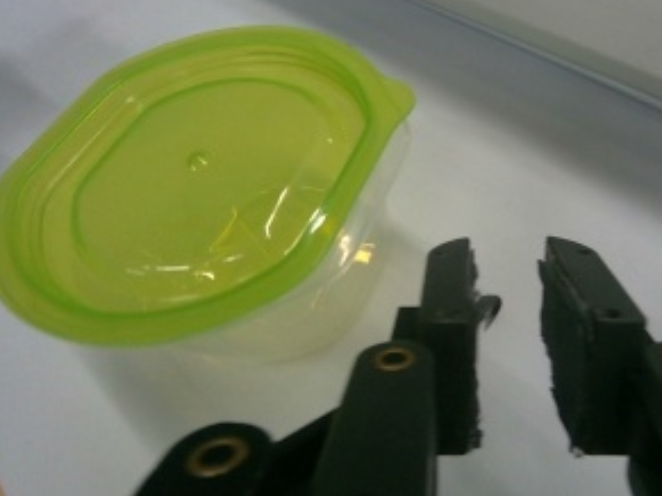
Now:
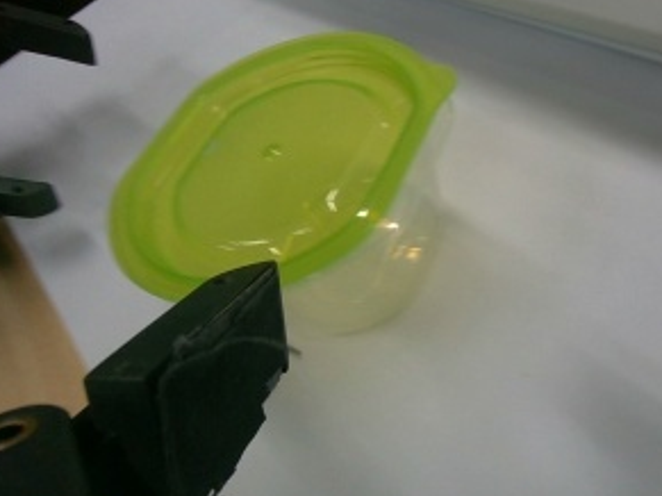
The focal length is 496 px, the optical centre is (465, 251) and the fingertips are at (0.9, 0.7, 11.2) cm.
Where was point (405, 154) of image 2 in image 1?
[354, 178]
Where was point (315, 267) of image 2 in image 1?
[258, 302]
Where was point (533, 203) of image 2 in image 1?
[485, 228]
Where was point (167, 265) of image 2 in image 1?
[59, 290]
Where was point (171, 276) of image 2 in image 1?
[62, 305]
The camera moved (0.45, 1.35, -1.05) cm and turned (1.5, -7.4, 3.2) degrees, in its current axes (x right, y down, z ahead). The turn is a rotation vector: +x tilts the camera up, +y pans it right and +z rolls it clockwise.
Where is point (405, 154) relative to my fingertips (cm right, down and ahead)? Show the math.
Same point in image 1: (354, 178)
Lens distortion: small
Without the rotation = (354, 178) rotated by (-1.5, 7.4, -3.2) degrees = (417, 197)
Disparity in y = 197 − 154 = 43 px
Pixels from centre = 197 − 251 = -54 px
Depth = (focal length × move down − pixels from centre × move ahead) / disparity = (496 × 1.35 − (-54) × (-1.05)) / 43 = (669.6 − 56.7) / 43 = 612.9 / 43 = 14.3 cm
Right of the camera = (x − centre x) × depth / focal length = (405 − 465) × 14.3 / 496 = -1.7 cm
Down from the camera = (y − centre y) × depth / focal length = (154 − 251) × 14.3 / 496 = -2.8 cm
Offset = (right, down, depth) − fingertips = (-1.7, -2.8, 14.3) − (0.9, 0.7, 11.2) = (-2.6, -3.5, 3.1) cm
Between the fingers? no
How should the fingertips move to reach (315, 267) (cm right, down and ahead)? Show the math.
Same point in image 1: (258, 302)
Lens distortion: small
Without the rotation = (258, 302) rotated by (-1.5, 7.4, -3.2) degrees = (333, 322)
Disparity in y = 322 − 267 = 55 px
Pixels from centre = 322 − 251 = 71 px
Depth = (focal length × move down − pixels from centre × move ahead) / disparity = (496 × 1.35 − 71 × (-1.05)) / 55 = (669.6 − (-74.55)) / 55 = 744.15 / 55 = 13.5 cm
Right of the camera = (x − centre x) × depth / focal length = (315 − 465) × 13.5 / 496 = -4.1 cm
Down from the camera = (y − centre y) × depth / focal length = (267 − 251) × 13.5 / 496 = 0.4 cm
Offset = (right, down, depth) − fingertips = (-4.1, 0.4, 13.5) − (0.9, 0.7, 11.2) = (-5.0, -0.3, 2.3) cm
Between the fingers? no
